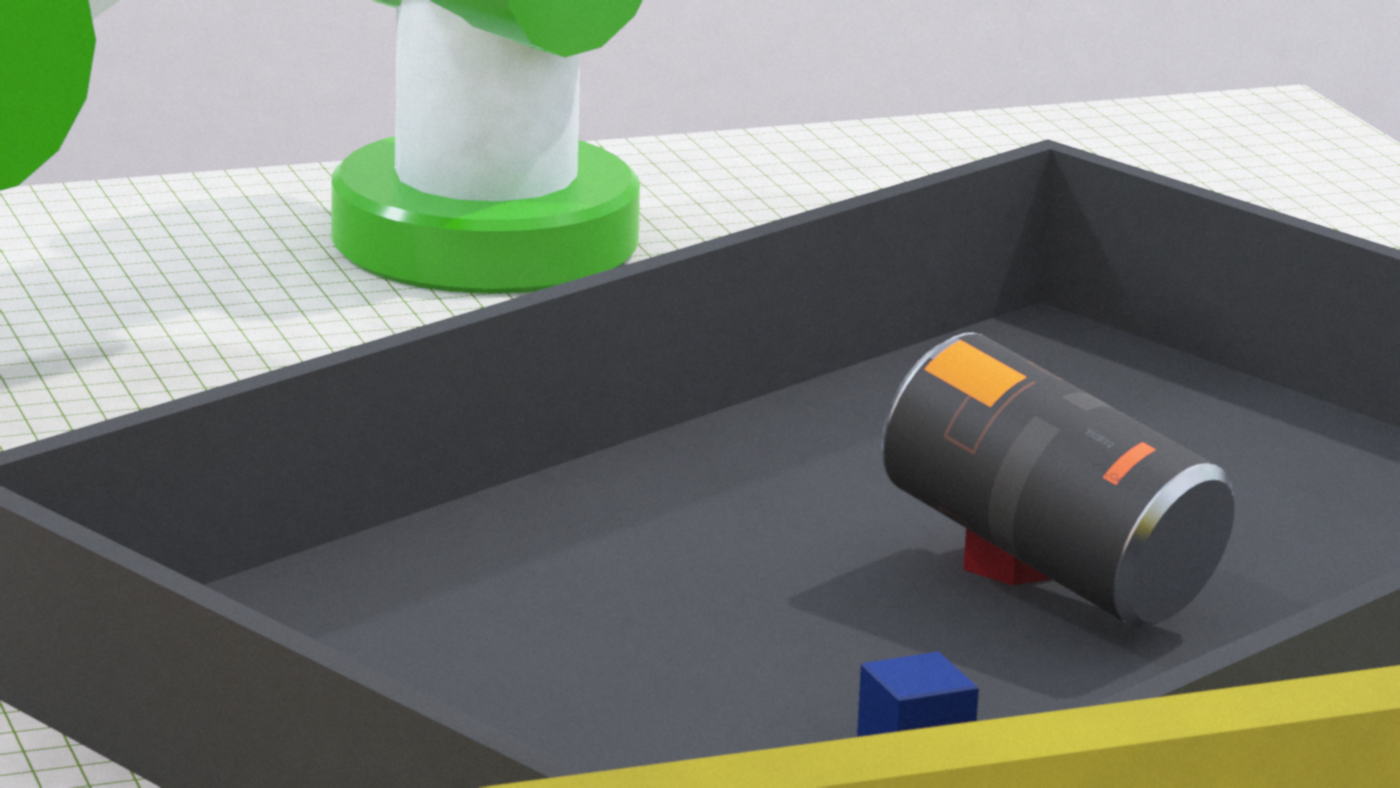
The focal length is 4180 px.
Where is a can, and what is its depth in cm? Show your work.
Location: (1058, 479)
Opposite edges: (898, 388), (1214, 569)
Size in pixels = √((1214 − 898)² + (569 − 388)²) = 364 px
Real size ≈ 13.4 cm
Depth = focal length × real size ÷ size in pixels = 4180 × 13.4 ÷ 364 = 153.9 cm
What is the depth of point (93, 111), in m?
4.287
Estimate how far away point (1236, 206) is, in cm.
178.2
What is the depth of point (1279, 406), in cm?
176.4
